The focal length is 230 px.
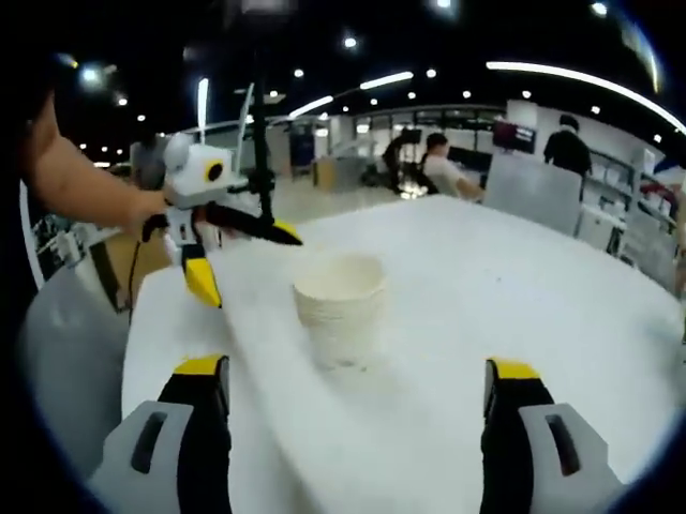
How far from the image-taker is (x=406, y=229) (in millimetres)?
581

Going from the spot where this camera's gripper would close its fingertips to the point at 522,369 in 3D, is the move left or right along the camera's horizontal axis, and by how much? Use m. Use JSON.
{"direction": "right", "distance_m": 0.069}

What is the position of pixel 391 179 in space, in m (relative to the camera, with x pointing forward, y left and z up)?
(4.857, -0.871, 1.833)

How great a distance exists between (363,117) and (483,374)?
233.01 inches

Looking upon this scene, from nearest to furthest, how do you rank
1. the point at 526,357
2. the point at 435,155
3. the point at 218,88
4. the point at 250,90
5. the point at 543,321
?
the point at 526,357
the point at 543,321
the point at 250,90
the point at 435,155
the point at 218,88

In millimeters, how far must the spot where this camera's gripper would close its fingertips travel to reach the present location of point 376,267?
71

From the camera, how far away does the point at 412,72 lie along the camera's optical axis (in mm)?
2961

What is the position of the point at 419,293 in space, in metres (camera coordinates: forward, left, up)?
(0.331, -0.100, -0.051)

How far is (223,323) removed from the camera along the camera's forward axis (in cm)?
27.0

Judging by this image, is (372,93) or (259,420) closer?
(259,420)

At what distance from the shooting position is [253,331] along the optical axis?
0.26 metres

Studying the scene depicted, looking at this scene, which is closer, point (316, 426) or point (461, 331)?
point (316, 426)

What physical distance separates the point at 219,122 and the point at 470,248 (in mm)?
6652

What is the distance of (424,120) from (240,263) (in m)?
5.75

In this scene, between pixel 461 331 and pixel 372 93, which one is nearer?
pixel 461 331

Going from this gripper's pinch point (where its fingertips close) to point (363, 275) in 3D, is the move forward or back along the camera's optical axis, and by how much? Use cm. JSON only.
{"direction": "forward", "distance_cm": 4.5}

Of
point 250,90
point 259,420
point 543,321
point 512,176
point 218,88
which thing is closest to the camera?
point 259,420

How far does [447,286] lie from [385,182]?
5.20 m

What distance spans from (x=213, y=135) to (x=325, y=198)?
3.81 metres

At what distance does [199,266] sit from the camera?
16.1 cm

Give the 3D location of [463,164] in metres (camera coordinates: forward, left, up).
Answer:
(4.091, -2.330, 2.033)

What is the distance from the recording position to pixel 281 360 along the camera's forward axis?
0.732 feet

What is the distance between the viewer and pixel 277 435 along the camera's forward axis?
0.472 ft

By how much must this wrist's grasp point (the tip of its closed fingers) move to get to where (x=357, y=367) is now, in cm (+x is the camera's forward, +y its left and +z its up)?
(8.7, 0.7, -5.5)

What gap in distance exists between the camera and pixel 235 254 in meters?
0.47

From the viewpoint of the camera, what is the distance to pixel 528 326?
24.1 cm

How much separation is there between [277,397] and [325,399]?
1.85 inches
